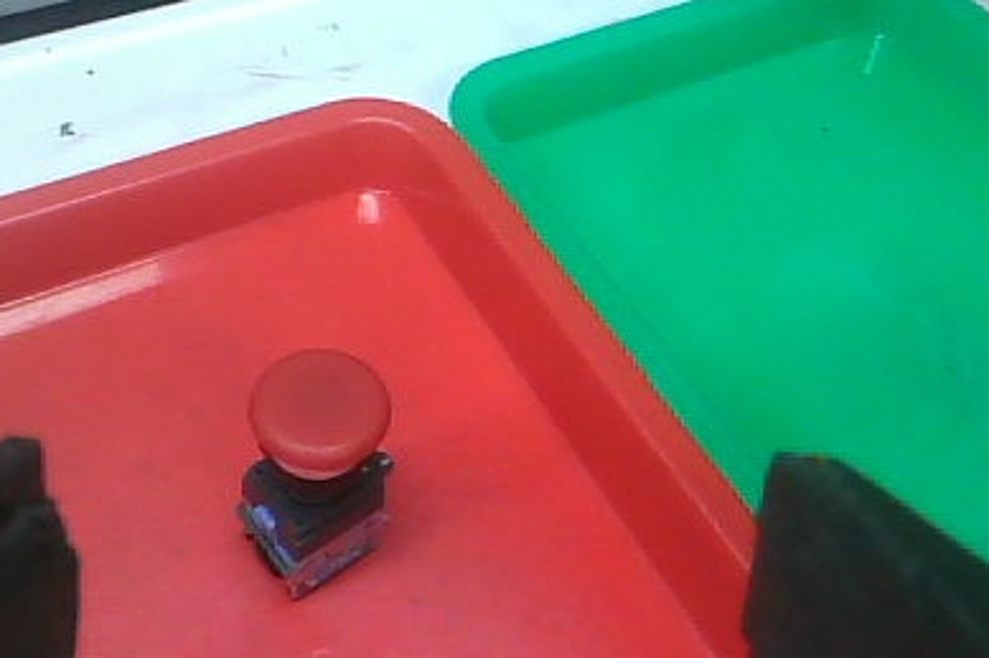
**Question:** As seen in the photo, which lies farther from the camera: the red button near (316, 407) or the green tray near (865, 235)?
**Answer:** The green tray.

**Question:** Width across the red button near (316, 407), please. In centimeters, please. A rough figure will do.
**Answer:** 4 centimeters.

